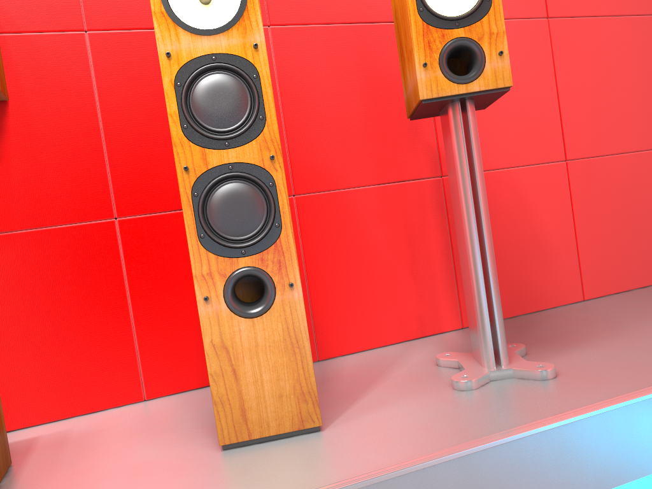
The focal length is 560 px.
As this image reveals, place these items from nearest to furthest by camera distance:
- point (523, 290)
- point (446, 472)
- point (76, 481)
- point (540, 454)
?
point (446, 472), point (540, 454), point (76, 481), point (523, 290)

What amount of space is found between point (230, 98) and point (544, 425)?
32.5 inches

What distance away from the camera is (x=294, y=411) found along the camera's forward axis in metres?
1.11

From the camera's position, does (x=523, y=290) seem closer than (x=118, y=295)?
No

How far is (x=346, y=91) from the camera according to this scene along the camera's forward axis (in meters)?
1.72

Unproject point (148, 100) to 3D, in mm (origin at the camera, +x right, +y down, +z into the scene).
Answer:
(-484, -393, 1540)

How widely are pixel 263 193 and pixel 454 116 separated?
49cm

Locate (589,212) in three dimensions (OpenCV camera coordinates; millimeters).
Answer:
(939, -115, 2014)

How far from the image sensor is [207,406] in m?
1.40

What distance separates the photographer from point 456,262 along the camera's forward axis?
6.04 feet

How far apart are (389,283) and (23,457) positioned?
107cm

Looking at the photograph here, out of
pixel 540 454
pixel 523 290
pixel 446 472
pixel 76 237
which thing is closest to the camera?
pixel 446 472

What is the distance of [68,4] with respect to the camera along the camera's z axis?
1.48m

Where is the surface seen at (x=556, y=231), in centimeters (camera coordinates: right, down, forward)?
(80, -5, 197)

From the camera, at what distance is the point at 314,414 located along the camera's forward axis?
112cm

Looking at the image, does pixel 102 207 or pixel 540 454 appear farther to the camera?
pixel 102 207

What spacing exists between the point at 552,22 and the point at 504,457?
5.23ft

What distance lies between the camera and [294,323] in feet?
3.63

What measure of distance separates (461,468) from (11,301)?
1158 millimetres

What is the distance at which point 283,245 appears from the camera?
110cm

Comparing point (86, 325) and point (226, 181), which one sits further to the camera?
point (86, 325)

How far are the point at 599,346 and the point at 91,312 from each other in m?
1.31

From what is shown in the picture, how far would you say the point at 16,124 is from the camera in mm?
1438
